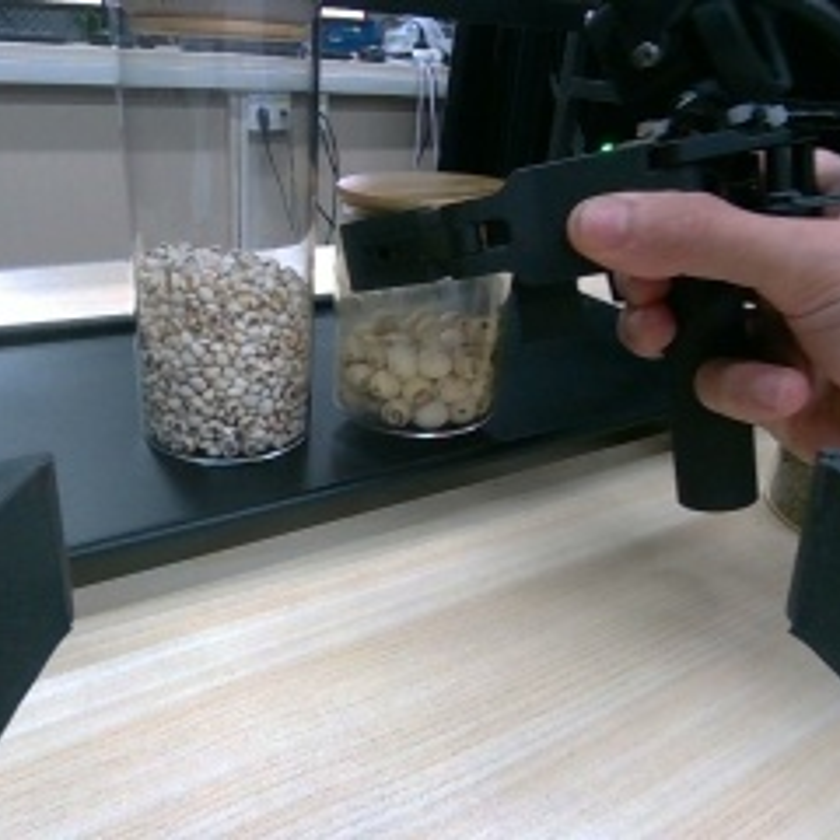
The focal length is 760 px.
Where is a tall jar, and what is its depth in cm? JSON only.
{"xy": [215, 89], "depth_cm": 22.7}
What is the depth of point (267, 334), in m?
0.26
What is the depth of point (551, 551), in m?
0.26
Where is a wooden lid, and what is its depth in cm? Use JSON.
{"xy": [376, 190], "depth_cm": 29.1}
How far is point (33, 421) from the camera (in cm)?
30.6
